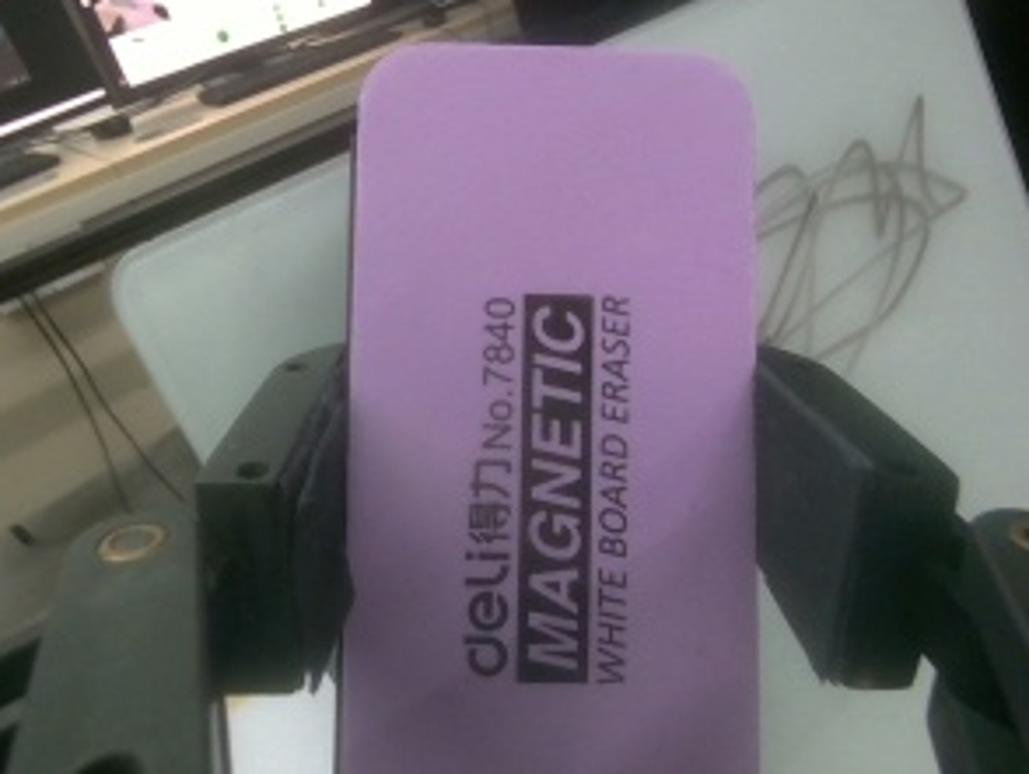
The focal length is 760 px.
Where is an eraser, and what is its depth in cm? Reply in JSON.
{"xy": [554, 621], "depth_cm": 8.0}
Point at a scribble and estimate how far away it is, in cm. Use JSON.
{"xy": [848, 218], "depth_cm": 17.7}
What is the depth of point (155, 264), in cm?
11.5
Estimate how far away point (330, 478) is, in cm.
7.7
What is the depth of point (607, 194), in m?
0.082
